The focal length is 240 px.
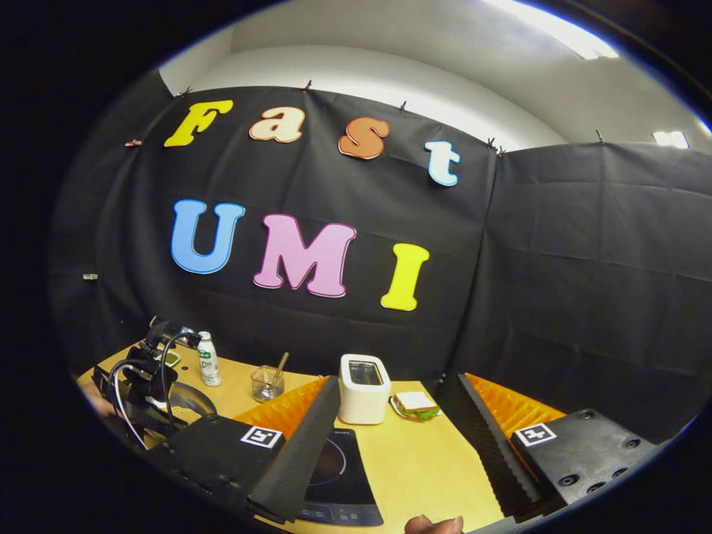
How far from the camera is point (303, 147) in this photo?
0.93 meters

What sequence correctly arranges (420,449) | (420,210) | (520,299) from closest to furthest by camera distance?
(420,449)
(520,299)
(420,210)

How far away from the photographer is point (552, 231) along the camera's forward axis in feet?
2.42

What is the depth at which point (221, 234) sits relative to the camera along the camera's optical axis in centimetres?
88.0

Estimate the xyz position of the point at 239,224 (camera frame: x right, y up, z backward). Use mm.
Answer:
(-488, 198, -898)

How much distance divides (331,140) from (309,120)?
0.17 metres

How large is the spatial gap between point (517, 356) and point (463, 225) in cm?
74.6

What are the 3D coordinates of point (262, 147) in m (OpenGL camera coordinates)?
(-0.448, 0.601, -0.896)

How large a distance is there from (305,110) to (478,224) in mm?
1105

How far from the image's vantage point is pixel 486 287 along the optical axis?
1015 mm

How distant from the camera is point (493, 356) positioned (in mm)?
864

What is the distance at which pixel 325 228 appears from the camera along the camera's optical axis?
3.138 feet

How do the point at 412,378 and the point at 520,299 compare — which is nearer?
the point at 520,299

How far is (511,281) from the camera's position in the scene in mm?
891

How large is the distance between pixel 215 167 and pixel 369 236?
78.6 cm

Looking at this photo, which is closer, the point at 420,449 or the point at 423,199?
the point at 420,449

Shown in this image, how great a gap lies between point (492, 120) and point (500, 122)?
96mm

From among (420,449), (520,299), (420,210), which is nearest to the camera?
(420,449)

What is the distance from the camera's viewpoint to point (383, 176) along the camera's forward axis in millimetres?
997

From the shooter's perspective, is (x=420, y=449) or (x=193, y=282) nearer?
(x=420, y=449)

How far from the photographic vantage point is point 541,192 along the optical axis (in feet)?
2.67

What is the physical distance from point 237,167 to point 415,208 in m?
0.83

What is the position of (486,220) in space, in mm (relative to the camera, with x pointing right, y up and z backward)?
(682, 287, -1105)
